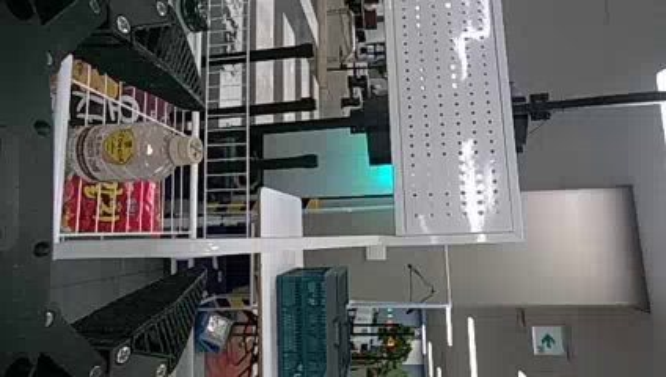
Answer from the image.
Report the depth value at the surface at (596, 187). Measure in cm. Around 224.3cm
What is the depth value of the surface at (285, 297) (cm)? Around 131.7cm
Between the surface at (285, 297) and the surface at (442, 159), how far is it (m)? Around 0.993m
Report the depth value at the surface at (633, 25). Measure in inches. Around 86.8in
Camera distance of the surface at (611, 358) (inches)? Around 94.3in
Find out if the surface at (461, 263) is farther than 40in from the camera Yes
